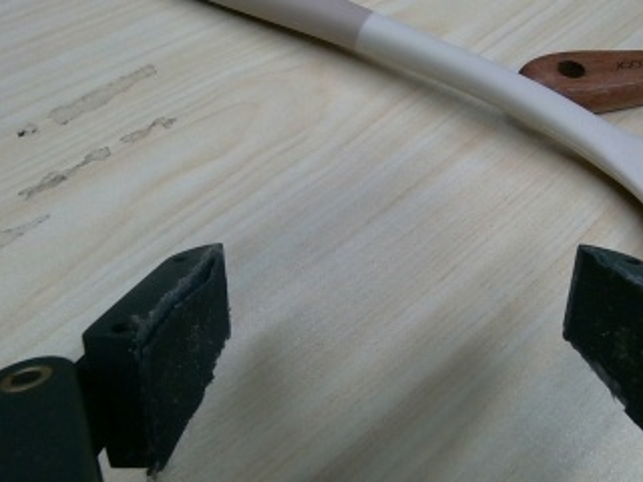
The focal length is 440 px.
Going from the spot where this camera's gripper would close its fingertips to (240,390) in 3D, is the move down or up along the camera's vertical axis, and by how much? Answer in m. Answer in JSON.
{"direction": "down", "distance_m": 0.031}

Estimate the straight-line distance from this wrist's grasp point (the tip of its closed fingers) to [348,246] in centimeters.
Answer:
2.3

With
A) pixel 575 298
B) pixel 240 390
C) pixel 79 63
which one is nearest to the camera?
pixel 575 298

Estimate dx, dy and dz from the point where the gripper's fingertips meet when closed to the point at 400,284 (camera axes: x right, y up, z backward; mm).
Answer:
(4, -5, -14)

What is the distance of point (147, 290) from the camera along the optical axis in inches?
3.00

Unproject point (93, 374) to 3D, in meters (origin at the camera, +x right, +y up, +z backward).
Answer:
(-0.033, -0.020, -0.067)

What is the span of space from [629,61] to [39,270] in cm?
20.4

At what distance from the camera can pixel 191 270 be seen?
0.272 feet

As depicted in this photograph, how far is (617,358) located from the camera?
0.246 ft

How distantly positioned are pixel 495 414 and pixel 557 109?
96 mm

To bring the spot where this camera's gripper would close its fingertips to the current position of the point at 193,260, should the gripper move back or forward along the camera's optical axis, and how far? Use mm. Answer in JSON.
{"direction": "back", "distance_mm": 26}

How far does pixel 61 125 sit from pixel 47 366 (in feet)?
0.381

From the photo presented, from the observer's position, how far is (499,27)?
17.4cm

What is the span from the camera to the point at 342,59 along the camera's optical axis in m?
0.166

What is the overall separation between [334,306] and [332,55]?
100mm

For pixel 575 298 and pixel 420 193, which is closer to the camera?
pixel 575 298

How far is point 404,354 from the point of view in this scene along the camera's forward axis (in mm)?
117

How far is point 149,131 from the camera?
0.153 meters

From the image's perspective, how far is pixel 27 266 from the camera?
13.2cm

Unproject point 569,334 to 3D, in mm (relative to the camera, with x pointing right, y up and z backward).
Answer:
(53, -20, -88)

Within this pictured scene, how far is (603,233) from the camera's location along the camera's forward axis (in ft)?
0.427

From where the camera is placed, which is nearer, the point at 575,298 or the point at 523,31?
the point at 575,298

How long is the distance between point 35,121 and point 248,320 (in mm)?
104

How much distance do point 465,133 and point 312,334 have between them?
0.286 feet

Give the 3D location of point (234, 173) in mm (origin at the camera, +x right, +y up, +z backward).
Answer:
(-28, 22, -145)

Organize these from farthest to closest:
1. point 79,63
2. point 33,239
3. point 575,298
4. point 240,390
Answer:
point 79,63 → point 33,239 → point 240,390 → point 575,298
